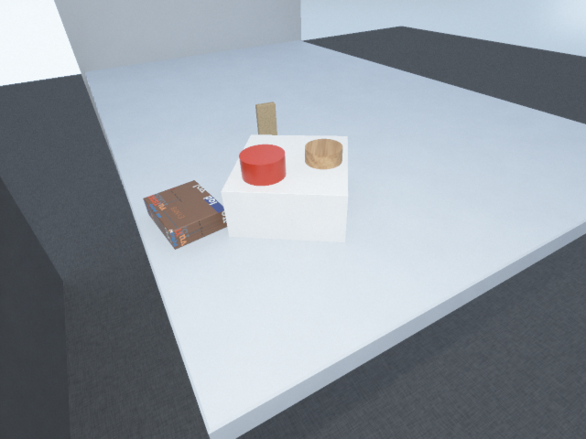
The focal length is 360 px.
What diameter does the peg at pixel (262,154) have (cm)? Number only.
4.9
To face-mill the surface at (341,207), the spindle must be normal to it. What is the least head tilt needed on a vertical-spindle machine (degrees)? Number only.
90
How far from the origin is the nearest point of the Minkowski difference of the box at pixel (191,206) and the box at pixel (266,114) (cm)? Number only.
17.4
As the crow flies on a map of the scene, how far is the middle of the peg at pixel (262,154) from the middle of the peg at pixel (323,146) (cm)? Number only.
7.3
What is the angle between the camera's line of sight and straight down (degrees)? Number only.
53
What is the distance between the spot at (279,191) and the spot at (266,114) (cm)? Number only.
26.0
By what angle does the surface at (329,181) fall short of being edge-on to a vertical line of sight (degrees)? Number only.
90
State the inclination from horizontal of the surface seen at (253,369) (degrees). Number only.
0
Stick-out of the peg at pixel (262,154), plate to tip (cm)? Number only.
2.5
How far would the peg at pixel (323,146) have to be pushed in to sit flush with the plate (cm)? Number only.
1.8
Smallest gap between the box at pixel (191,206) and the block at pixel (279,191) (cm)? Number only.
0.5
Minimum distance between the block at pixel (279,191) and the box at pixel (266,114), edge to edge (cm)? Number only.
10.5
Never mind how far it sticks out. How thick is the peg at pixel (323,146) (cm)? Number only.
4.3
